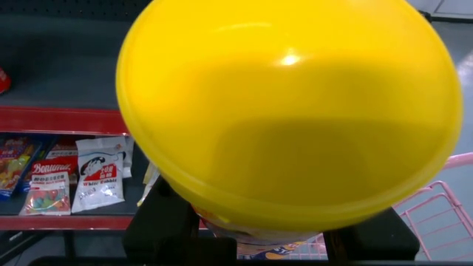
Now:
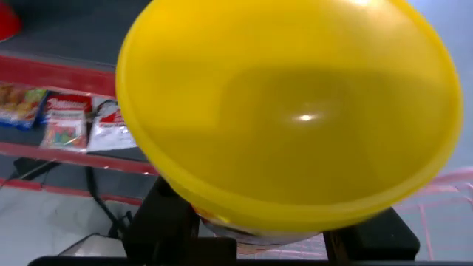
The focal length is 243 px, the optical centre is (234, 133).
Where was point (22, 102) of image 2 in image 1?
[4, 171]
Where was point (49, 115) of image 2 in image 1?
[31, 181]
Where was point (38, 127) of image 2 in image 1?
[18, 197]
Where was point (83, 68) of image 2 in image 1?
[74, 108]
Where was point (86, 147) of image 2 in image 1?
[70, 209]
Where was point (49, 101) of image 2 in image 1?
[33, 167]
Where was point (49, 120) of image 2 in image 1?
[30, 186]
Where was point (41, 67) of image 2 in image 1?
[35, 112]
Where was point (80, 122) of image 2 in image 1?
[63, 183]
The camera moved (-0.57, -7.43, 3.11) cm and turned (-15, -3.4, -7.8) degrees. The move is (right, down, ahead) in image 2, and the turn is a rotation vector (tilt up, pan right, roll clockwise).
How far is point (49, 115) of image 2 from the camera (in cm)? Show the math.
In image 1: (31, 181)
Lens distortion: small
With the camera's turn undone = (31, 181) rotated by (15, 3.4, 7.8) degrees = (55, 91)
Shift in y = 91 - 115 = -24 px
Pixels from centre = 91 - 133 = -42 px
Depth = (focal length * move down - pixels from centre * move ahead) / shift = (243 * (-7.43) - (-42) * 3.11) / (-24) = (-1805.49 - (-130.62)) / (-24) = -1674.87 / (-24) = 69.8 cm
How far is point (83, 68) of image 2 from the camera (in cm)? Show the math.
In image 1: (74, 108)
Lens distortion: small
With the camera's turn undone = (74, 108) rotated by (15, 3.4, 7.8) degrees = (92, 21)
Shift in y = 21 - 68 = -47 px
Pixels from centre = 21 - 133 = -112 px
Depth = (focal length * move down - pixels from centre * move ahead) / shift = (243 * (-7.43) - (-112) * 3.11) / (-47) = (-1805.49 - (-348.32)) / (-47) = -1457.17 / (-47) = 31.0 cm
